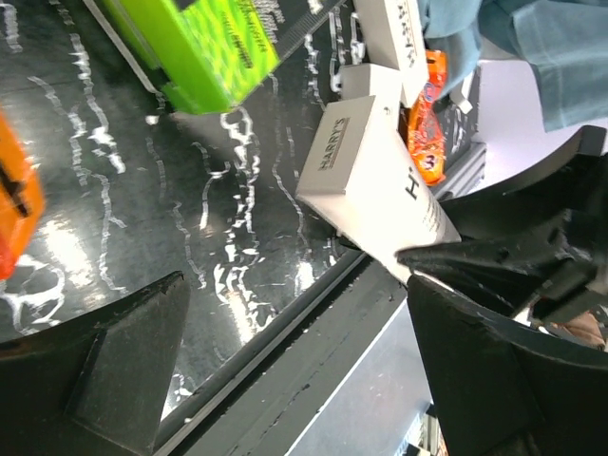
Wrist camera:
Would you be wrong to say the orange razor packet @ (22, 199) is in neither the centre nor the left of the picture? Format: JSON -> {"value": "yes"}
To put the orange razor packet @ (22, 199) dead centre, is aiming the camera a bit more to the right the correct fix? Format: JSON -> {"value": "no"}
